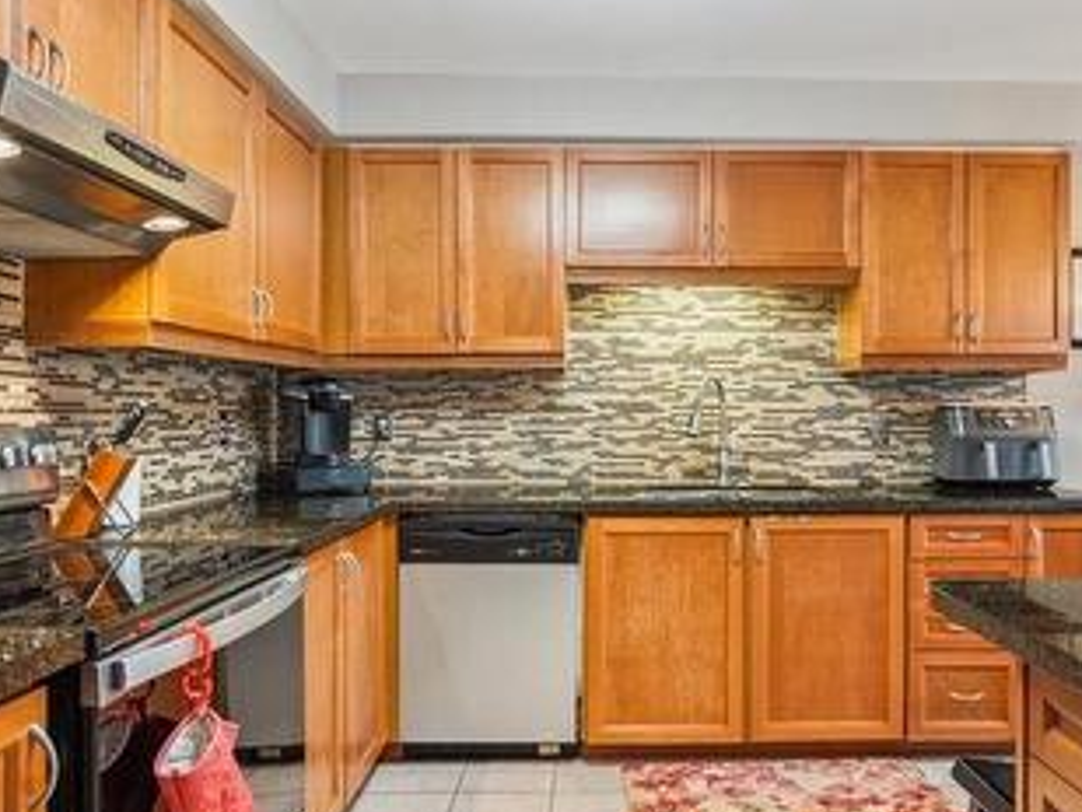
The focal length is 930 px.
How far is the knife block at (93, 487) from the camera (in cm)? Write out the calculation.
Opposite edges: (118, 446), (68, 541)
Actual size ≈ 24.4 cm
Size in pixels = √((118 − 68)² + (541 − 446)²) = 107 px
Depth = focal length × actual size ÷ size in pixels = 930 × 24.4 ÷ 107 = 212.1 cm
